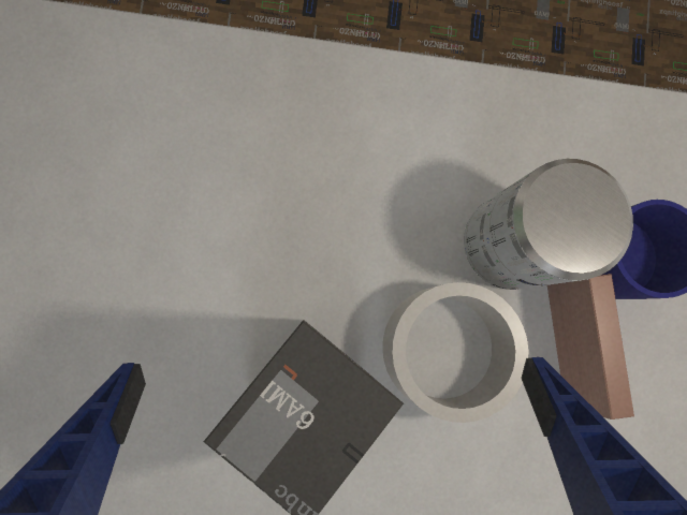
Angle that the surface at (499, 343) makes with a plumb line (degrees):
0
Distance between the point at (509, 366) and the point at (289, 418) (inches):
8.0
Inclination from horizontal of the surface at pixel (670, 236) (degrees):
89
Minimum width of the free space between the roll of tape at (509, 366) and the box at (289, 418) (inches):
0.7
